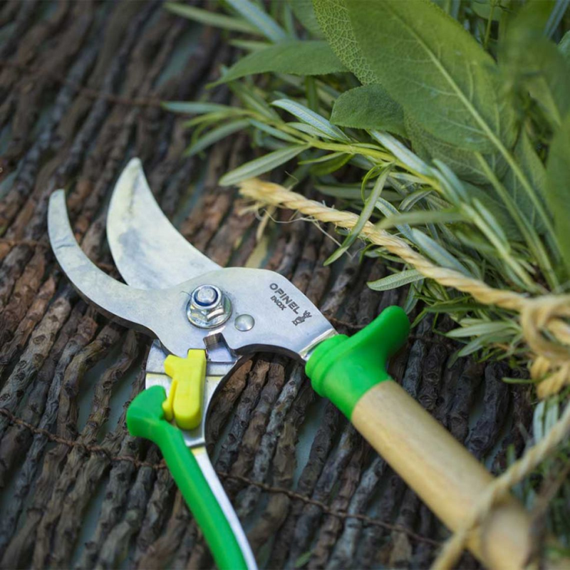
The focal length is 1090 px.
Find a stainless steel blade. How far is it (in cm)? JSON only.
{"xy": [148, 236], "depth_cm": 43.1}
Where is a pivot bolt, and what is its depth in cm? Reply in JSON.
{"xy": [208, 307], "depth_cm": 38.9}
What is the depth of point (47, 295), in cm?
43.0
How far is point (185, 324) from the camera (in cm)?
39.3
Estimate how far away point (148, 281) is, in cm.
41.4
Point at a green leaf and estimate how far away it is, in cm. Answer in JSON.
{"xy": [287, 60], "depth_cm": 43.8}
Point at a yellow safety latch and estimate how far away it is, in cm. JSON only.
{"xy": [185, 389], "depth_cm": 36.7}
